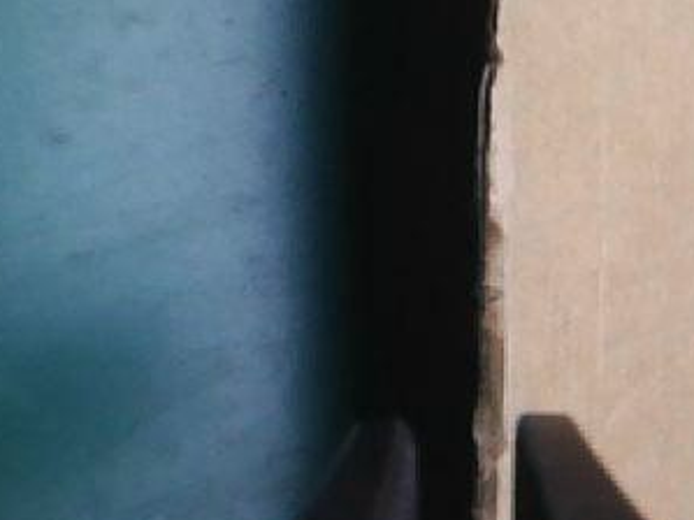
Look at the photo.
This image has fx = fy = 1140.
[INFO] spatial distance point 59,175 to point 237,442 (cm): 5.4
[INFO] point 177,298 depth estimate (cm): 19.9
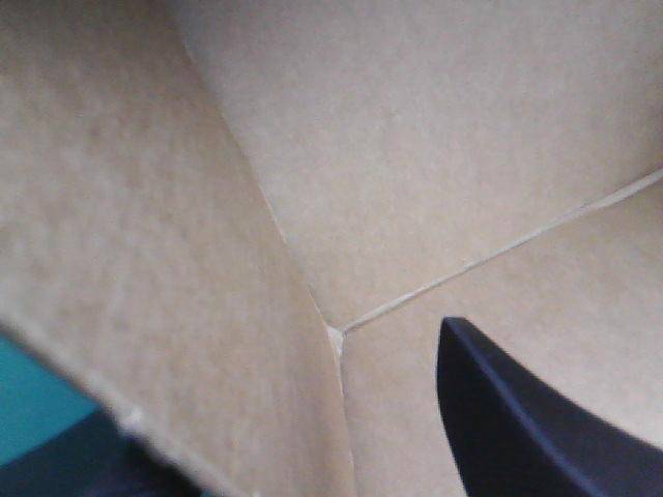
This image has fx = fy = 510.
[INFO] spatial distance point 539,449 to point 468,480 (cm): 3.7
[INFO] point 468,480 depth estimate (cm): 10.0
